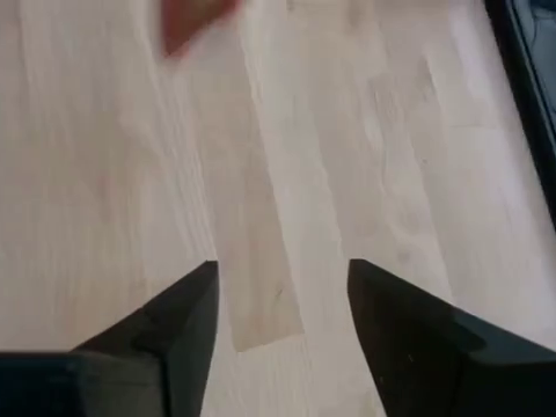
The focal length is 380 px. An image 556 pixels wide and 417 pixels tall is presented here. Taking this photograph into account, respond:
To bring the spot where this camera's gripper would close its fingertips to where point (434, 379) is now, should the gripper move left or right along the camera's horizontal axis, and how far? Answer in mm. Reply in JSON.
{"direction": "right", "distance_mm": 26}

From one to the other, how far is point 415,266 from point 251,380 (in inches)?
6.08

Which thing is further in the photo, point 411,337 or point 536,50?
point 536,50

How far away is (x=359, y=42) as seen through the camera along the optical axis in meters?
0.324

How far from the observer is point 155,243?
0.705 ft

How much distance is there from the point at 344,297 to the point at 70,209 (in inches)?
7.25

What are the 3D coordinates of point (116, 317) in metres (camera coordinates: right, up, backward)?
(-0.088, -0.060, -0.197)

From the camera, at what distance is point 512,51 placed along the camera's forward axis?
40.8 cm

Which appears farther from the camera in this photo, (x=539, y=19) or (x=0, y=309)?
(x=539, y=19)

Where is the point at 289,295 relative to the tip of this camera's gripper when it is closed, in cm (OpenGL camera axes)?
(0.5, -3.8, -13.7)

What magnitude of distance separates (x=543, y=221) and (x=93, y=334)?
40.8cm

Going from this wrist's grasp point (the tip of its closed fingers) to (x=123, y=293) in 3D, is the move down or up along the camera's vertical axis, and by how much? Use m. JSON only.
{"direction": "down", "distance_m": 0.028}

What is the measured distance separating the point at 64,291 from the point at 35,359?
0.182 metres

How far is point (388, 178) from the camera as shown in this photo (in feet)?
1.005

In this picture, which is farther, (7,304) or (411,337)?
(7,304)

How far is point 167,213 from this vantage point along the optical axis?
0.727 ft

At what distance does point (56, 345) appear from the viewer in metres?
0.182

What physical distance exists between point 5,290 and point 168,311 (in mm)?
158

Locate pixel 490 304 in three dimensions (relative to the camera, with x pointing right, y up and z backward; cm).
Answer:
(17.7, -8.0, -32.8)

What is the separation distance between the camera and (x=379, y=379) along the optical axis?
0.294 ft

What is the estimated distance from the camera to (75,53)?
0.708 feet

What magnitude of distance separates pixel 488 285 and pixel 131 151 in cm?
30.5

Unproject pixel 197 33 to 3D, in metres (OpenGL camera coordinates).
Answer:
(-0.056, 0.121, -0.256)

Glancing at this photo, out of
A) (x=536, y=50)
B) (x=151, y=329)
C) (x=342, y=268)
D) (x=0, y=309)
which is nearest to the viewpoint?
(x=151, y=329)

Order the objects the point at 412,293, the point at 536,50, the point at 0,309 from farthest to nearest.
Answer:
the point at 536,50 → the point at 0,309 → the point at 412,293

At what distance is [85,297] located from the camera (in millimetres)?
193

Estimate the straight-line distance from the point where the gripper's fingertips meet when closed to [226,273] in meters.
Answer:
0.127
